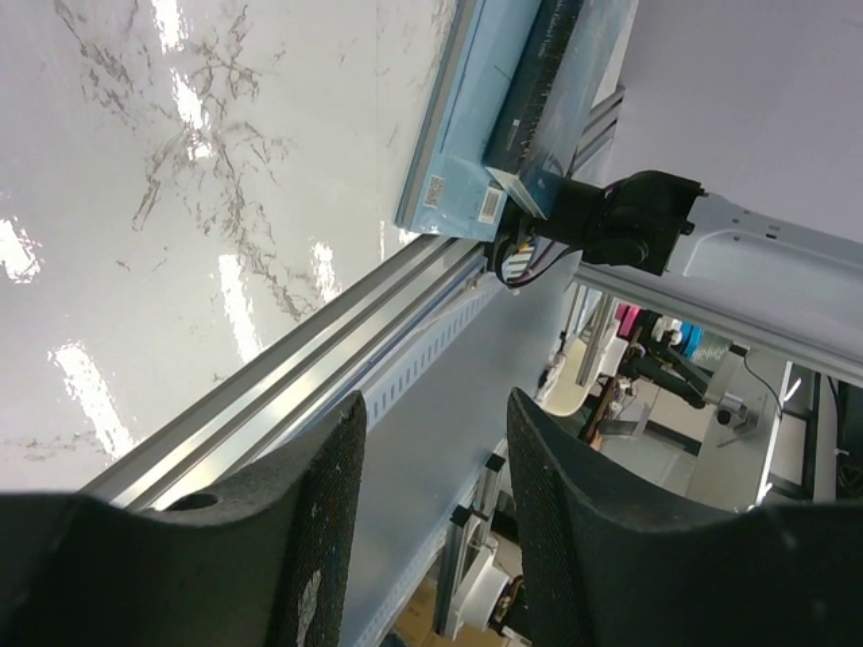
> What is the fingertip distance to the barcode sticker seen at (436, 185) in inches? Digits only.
8
